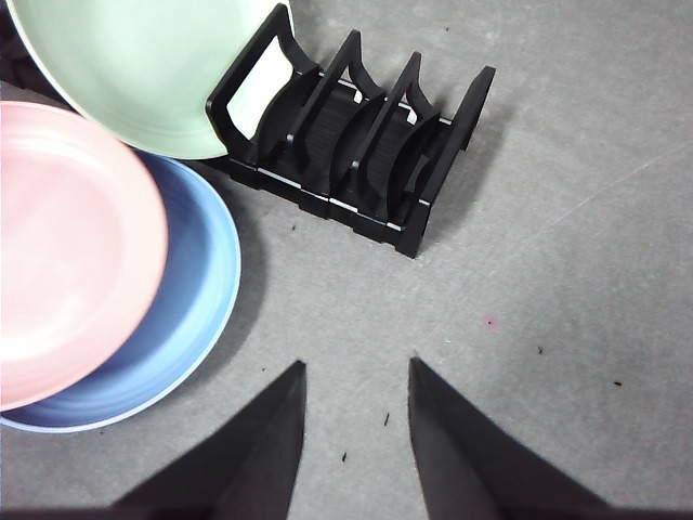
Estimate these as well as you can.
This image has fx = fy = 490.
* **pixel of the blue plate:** (196,282)
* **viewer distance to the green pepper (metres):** Not in the image
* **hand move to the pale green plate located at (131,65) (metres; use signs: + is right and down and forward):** [-0.156, -0.074, 0.263]
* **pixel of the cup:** Not in frame
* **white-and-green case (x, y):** White-and-green case not visible
